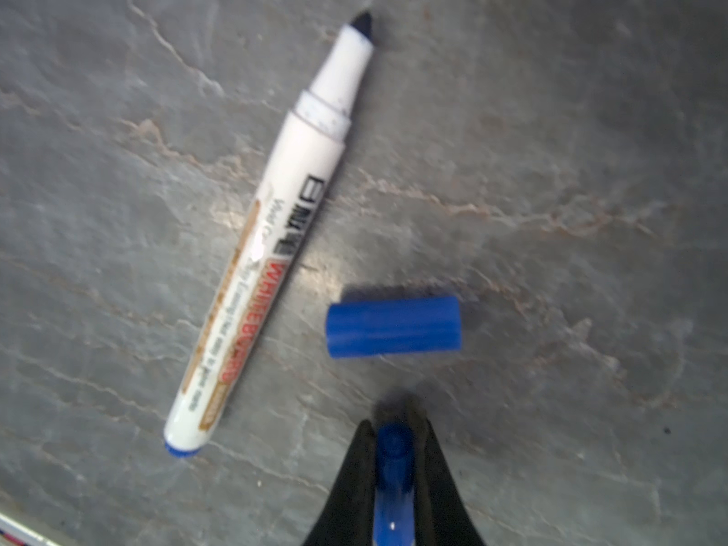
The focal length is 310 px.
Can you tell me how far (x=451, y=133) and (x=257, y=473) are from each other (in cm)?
12.5

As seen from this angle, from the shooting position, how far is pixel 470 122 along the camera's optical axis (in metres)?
0.069

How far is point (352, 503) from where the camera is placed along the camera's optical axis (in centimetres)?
6.6

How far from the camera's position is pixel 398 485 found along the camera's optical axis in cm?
8.4

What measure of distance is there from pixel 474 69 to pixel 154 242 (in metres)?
0.096

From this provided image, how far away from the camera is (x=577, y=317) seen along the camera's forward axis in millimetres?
78

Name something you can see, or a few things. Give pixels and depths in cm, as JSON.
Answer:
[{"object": "short blue plastic cap", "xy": [392, 497], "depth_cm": 8.4}, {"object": "loose blue cap", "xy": [394, 326], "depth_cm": 7.6}]

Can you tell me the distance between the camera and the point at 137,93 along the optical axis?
8.2 cm

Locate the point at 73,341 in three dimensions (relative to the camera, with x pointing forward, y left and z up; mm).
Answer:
(114, 97, -21)

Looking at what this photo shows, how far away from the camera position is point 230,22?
72 mm

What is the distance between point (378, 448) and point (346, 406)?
1.7 centimetres

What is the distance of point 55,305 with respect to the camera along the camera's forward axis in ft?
0.360

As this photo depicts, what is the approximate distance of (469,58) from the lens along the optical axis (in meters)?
0.065

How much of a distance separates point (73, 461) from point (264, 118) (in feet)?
0.485

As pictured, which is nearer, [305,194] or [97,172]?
[305,194]

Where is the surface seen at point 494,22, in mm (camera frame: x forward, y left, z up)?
(62, -29, 51)

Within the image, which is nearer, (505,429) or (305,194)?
(305,194)
